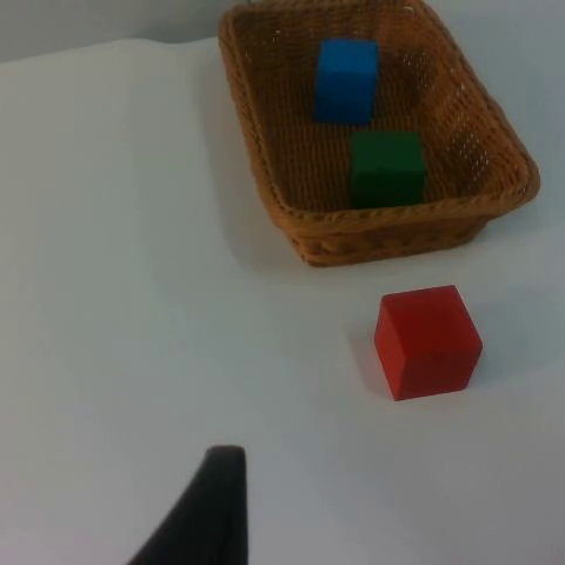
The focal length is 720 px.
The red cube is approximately 6.8 centimetres in width.
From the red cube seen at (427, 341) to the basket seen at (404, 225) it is 9.1 centimetres.
